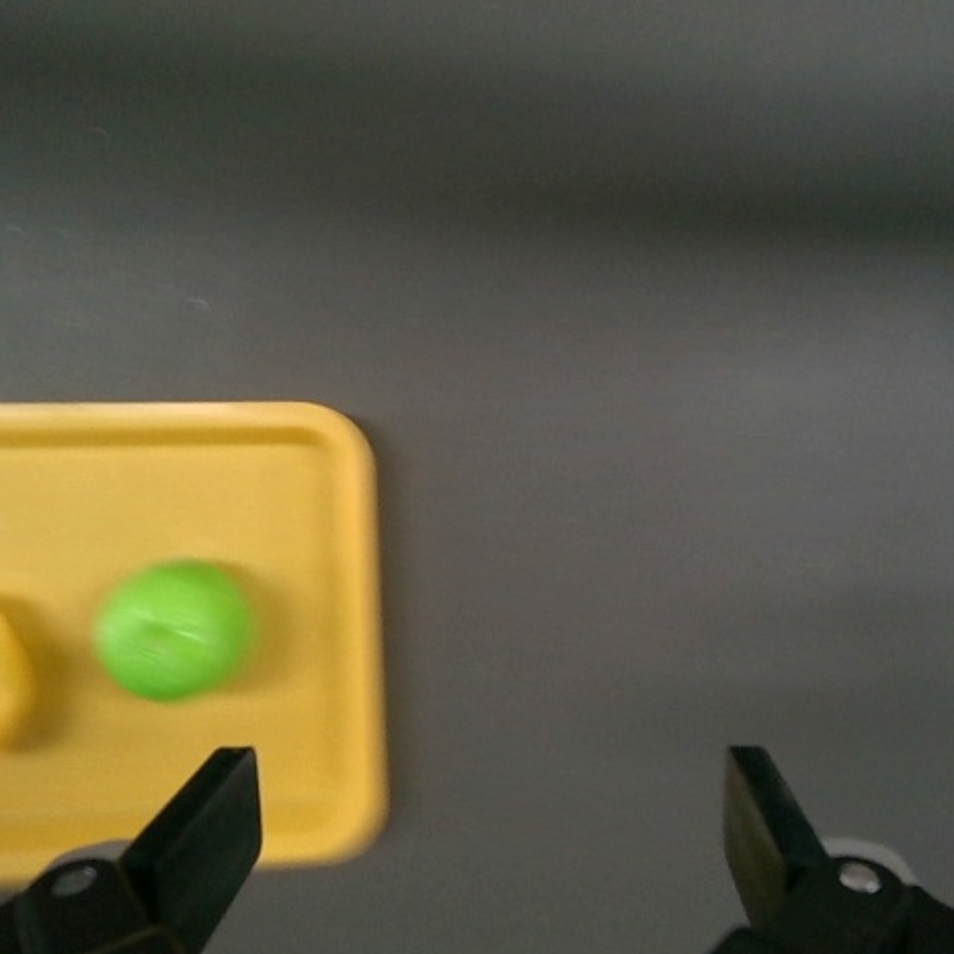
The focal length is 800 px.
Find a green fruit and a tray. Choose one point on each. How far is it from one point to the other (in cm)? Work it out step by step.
Green fruit: at (175, 630), depth ≈ 41.5 cm
Tray: at (19, 503), depth ≈ 45.1 cm
Difference across the image ≈ 12.5 cm
Depth difference = 45.1 − 41.5 = 3.6 cm
Straight-line distance = √(difference across the image² + depth difference²) = √(12.5² + 3.6²) = 13.0 cm
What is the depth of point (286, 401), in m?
0.466
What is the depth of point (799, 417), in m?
0.507
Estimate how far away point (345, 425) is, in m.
0.444
